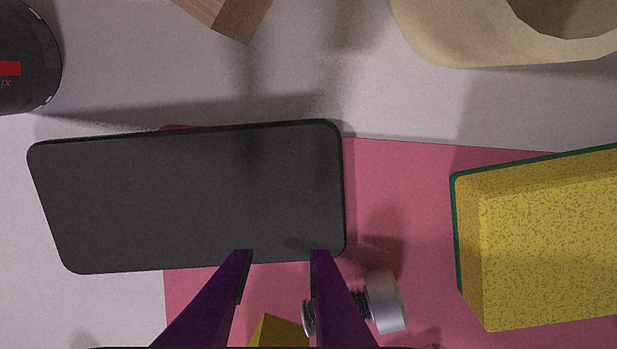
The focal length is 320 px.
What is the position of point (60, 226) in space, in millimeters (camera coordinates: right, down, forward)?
(-129, 27, 166)

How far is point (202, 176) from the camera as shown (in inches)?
6.19

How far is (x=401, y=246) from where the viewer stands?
176 mm

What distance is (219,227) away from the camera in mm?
165

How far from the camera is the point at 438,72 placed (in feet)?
0.496

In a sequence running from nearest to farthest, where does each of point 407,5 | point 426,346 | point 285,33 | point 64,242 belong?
1. point 407,5
2. point 285,33
3. point 64,242
4. point 426,346

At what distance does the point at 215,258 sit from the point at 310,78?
0.105 metres

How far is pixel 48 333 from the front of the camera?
0.199 meters

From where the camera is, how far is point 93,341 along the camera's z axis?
20.1 centimetres

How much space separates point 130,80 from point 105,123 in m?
0.026

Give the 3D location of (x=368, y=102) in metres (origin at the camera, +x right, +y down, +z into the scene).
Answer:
(0.029, -0.035, 0.156)

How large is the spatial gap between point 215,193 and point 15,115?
0.107 metres

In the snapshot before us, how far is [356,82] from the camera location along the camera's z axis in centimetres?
15.3

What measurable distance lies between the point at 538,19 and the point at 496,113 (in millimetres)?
42

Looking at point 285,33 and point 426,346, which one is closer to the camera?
point 285,33

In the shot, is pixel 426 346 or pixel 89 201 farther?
pixel 426 346

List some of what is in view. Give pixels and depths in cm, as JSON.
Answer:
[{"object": "bolt", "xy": [369, 304], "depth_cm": 16.0}, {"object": "sponge", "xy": [538, 238], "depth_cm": 13.7}, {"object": "phone", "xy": [193, 195], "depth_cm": 16.0}]

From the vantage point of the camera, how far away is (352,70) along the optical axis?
0.151 metres
